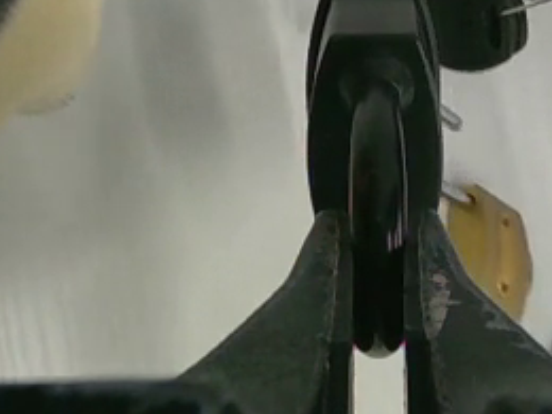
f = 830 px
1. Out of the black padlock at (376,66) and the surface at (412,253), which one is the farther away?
The farther one is the black padlock at (376,66).
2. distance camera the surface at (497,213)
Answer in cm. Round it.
Maybe 31 centimetres.
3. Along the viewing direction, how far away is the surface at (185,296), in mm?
The camera is 211 millimetres from the surface at (185,296).
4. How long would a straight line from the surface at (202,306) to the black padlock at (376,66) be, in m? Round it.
approx 0.09 metres
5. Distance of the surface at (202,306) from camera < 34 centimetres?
yes
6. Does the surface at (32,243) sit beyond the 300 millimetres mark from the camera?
no
